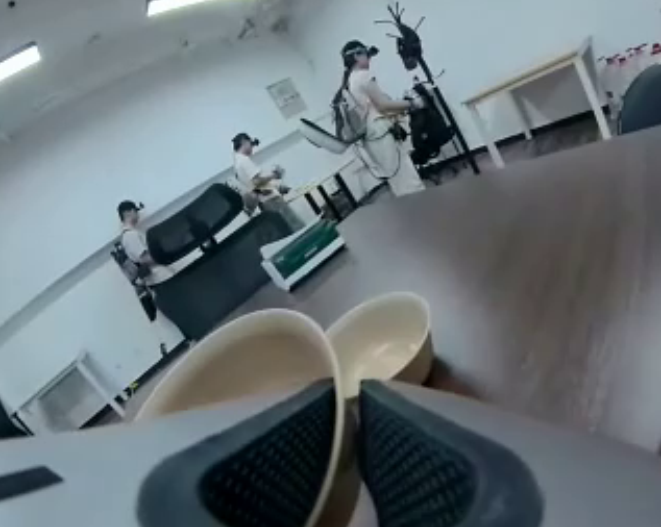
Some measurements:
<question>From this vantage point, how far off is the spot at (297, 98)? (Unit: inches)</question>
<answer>158</answer>
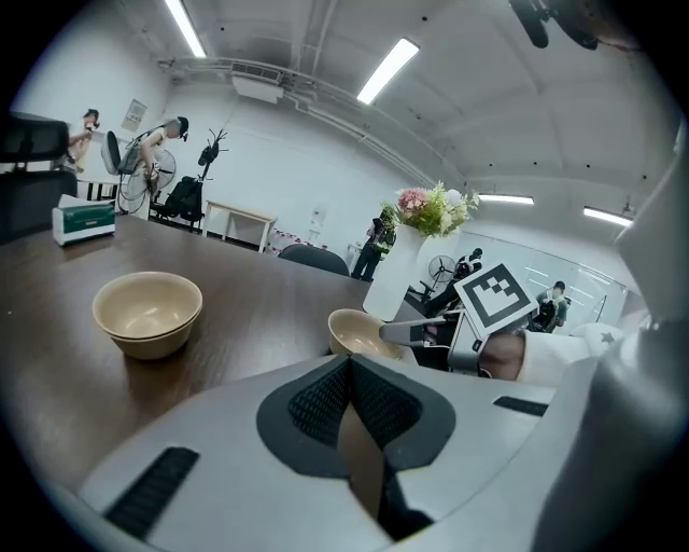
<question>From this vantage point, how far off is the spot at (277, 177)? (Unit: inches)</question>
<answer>103</answer>
